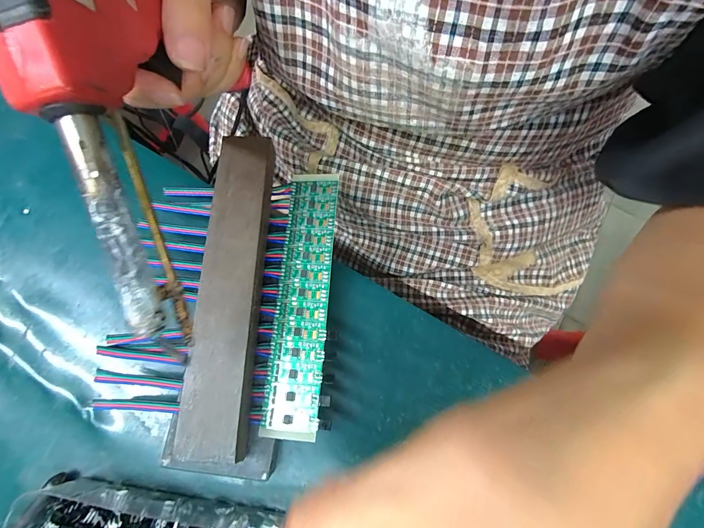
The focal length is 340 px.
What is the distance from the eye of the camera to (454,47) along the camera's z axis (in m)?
0.156

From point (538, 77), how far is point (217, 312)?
201mm

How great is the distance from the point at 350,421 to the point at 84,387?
16.5cm

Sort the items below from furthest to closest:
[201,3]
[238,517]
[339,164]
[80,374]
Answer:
[339,164] → [80,374] → [238,517] → [201,3]

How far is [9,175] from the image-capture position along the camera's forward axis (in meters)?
0.250

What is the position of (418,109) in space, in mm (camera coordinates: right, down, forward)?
(39, -90, 197)

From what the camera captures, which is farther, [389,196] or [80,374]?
[389,196]

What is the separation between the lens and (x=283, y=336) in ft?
0.662

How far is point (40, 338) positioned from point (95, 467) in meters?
0.089

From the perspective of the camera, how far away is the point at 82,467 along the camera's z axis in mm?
197

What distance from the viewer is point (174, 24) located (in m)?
0.154

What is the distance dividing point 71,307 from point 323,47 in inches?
9.01

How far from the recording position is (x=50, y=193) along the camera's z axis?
0.248m

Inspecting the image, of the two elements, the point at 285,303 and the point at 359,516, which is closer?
the point at 359,516

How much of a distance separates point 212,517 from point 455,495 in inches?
6.42

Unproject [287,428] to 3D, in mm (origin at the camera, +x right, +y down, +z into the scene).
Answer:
(-36, 90, 185)

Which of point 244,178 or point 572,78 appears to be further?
point 244,178

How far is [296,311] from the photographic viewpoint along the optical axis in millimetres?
205

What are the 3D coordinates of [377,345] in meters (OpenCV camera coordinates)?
(0.016, 0.053, 0.219)

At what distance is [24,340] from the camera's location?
0.704ft

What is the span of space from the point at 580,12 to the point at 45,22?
0.630 ft

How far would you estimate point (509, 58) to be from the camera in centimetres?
15.1

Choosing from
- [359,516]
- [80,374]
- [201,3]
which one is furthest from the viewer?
[80,374]
